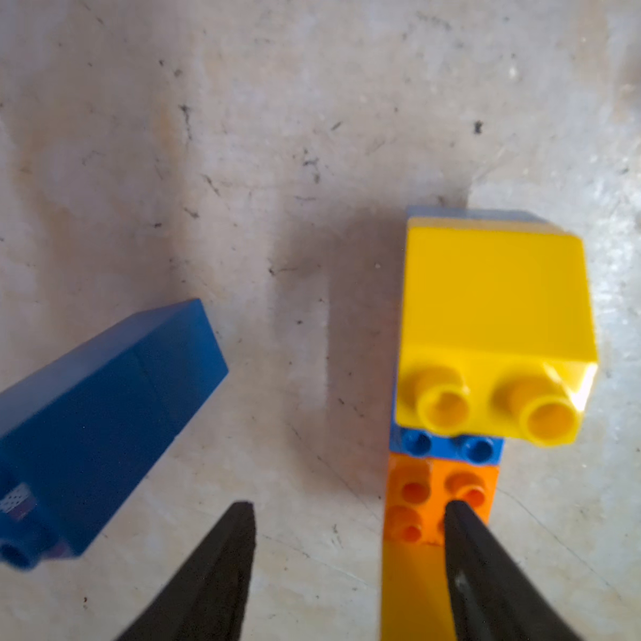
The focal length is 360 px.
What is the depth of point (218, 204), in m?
0.123
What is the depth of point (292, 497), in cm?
17.0
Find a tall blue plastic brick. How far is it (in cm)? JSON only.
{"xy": [28, 473], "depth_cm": 7.3}
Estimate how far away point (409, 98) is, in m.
0.104
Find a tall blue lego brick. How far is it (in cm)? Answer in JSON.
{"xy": [477, 450], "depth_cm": 9.3}
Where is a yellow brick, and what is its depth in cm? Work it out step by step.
Location: (498, 345)
Opposite edges: (402, 324), (594, 337)
Size in the image = √((594 − 402)² + (337 − 324)²) = 192 px
Actual size ≈ 3.1 cm
Distance from the camera = focal length × actual size ÷ size in the image = 360 × 3.1 ÷ 192 = 5.8 cm
